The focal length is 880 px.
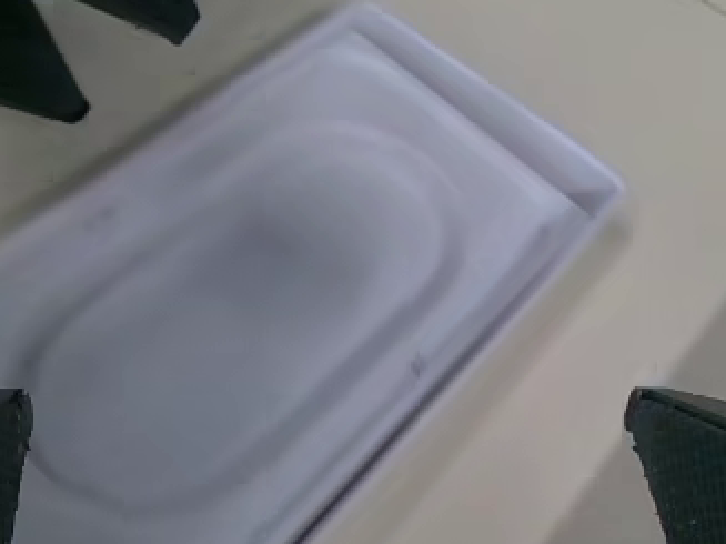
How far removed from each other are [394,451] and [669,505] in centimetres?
9.8

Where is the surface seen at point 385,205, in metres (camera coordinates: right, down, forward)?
(0.005, -0.017, 0.228)

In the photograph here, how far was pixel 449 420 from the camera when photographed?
0.197 meters

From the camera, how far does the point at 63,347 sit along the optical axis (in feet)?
0.609

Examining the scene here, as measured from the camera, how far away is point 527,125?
251 mm

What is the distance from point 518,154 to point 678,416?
0.516 feet

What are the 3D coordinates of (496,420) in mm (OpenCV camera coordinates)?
(30, 34, 199)

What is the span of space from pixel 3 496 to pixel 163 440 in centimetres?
9.1

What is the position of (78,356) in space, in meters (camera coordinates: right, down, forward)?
(-0.062, 0.018, 0.185)

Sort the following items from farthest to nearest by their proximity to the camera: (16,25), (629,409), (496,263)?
(496,263) → (16,25) → (629,409)

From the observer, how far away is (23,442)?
0.098 m

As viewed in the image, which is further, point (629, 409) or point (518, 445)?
point (518, 445)

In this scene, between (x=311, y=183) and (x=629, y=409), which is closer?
(x=629, y=409)

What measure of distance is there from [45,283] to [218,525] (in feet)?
0.228

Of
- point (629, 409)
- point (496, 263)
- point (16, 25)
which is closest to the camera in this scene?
point (629, 409)

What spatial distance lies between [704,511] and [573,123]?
0.592ft

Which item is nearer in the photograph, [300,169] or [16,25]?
[16,25]

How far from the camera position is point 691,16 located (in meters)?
0.296

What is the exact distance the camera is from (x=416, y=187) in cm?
23.3

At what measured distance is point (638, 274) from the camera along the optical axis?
0.757ft

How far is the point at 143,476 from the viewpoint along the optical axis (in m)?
0.173

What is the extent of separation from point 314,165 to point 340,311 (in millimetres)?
44

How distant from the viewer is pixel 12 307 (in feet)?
0.620
